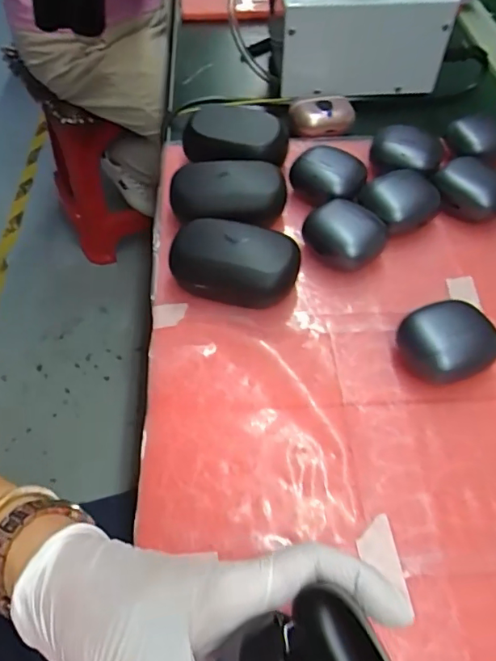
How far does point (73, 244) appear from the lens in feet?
4.363

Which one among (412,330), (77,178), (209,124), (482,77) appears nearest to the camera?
(412,330)

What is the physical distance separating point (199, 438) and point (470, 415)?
16.1cm

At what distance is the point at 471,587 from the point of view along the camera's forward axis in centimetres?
24.3

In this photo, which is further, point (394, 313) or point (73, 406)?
point (73, 406)

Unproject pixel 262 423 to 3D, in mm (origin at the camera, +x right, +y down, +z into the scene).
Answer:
(8, 55, 293)

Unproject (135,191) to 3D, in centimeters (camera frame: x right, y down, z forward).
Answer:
(-27.7, -34.3, 122.5)

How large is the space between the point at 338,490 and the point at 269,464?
40 mm

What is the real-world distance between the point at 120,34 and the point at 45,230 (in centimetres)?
60.5

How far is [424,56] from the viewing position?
1.504ft

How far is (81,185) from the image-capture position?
123.9 cm

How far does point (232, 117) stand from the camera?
41.1 centimetres

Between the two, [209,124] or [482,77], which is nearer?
[209,124]

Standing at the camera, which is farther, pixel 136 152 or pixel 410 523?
pixel 136 152

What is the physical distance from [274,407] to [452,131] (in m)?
0.292

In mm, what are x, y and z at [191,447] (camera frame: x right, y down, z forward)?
(-32, 67, 285)

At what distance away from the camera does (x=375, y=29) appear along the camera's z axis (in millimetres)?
438

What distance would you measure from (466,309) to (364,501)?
13.3cm

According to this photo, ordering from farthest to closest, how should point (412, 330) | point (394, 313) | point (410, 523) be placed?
point (394, 313)
point (412, 330)
point (410, 523)

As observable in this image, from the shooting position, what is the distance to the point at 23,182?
1504 millimetres

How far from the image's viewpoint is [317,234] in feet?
1.142

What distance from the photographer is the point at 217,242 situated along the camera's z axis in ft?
1.086

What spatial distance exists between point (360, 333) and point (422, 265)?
3.17 inches
